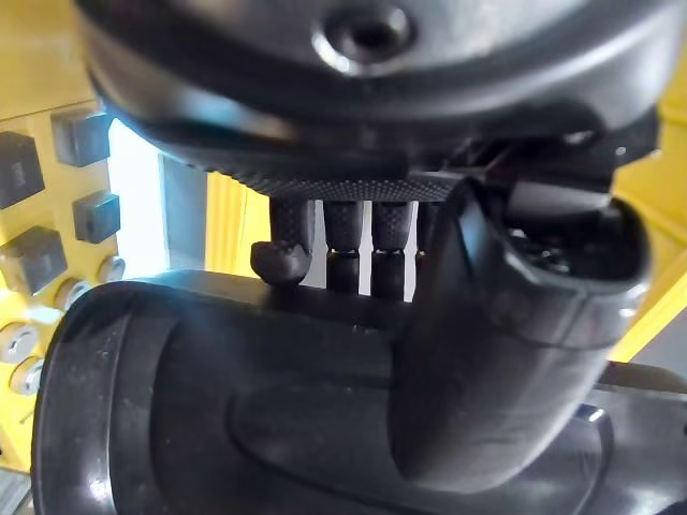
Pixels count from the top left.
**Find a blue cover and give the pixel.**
This photo doesn't show any blue cover.

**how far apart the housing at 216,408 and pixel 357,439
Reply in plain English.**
Approximately 5.2 cm.

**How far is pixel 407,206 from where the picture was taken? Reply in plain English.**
Around 11.5 cm.

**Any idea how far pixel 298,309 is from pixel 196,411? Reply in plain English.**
Roughly 5.5 cm in a straight line.

